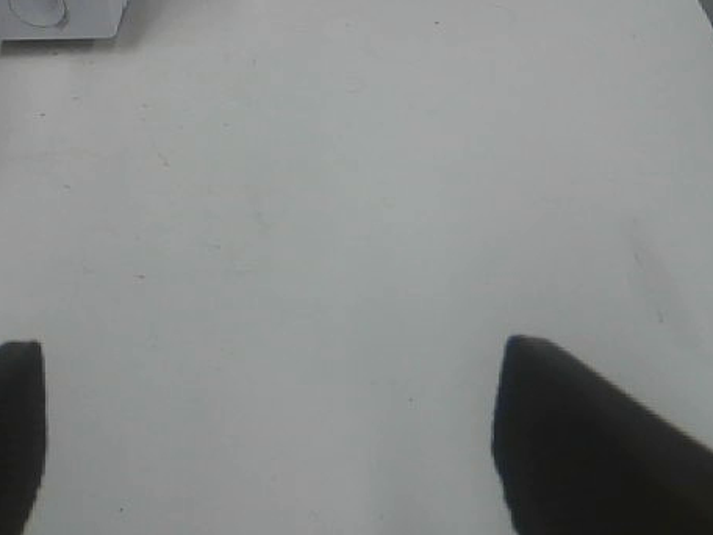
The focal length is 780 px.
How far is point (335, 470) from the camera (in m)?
0.354
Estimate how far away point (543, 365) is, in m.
0.106
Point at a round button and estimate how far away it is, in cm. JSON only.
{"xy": [36, 2], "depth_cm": 49.9}
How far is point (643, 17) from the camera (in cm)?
54.2
